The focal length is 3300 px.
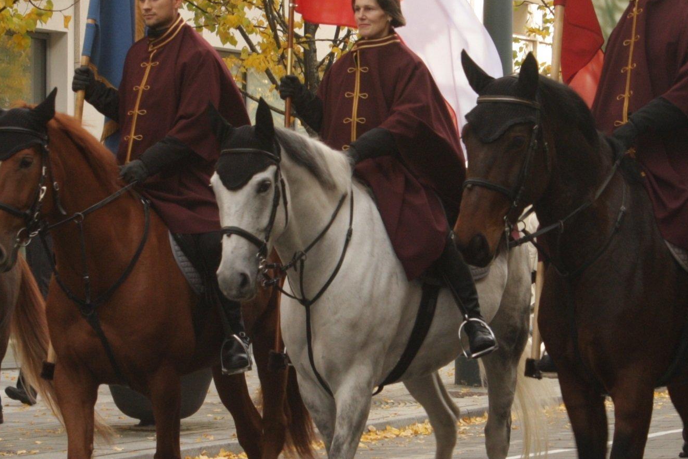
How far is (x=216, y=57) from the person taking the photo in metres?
16.4

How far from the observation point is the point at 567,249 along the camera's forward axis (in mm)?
13940

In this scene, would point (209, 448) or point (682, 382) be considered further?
point (209, 448)

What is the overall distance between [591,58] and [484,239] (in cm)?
935

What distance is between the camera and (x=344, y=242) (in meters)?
14.8

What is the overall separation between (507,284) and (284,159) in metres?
3.13

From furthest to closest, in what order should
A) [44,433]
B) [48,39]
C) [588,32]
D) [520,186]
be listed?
[48,39], [44,433], [588,32], [520,186]

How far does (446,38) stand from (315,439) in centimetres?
638

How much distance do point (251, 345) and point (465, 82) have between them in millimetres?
8295

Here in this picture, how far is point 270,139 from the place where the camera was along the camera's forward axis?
1412 cm

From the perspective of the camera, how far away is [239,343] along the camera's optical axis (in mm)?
15711

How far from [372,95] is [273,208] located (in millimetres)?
1949

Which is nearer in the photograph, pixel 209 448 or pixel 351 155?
pixel 351 155

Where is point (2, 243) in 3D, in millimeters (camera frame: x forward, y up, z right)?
(14683, -64, -1520)

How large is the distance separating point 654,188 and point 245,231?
5.97ft

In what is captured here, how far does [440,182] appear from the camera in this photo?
1575 centimetres

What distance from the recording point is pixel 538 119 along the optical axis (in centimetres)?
1353

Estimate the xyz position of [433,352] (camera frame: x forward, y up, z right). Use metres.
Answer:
(15.80, -0.59, 0.43)

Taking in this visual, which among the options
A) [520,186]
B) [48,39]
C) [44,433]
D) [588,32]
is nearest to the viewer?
[520,186]

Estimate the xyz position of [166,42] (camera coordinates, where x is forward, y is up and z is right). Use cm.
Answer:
(1665, 95, -90)

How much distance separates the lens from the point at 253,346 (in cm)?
1744

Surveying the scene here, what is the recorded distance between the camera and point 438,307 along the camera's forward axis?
15.7m

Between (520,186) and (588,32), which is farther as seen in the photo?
(588,32)
